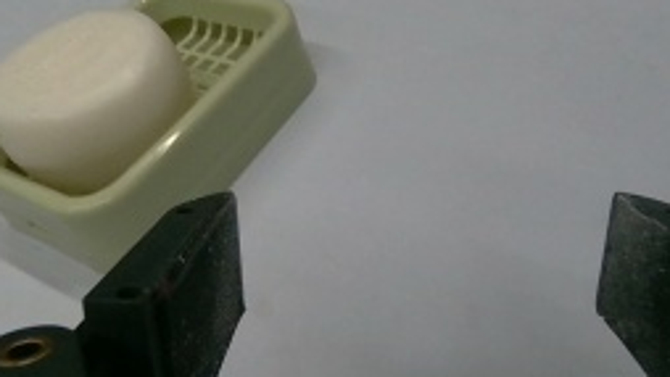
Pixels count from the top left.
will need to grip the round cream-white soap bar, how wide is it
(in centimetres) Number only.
6
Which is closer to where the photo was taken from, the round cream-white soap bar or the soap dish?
round cream-white soap bar
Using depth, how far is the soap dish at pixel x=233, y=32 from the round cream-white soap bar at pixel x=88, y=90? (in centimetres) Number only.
8
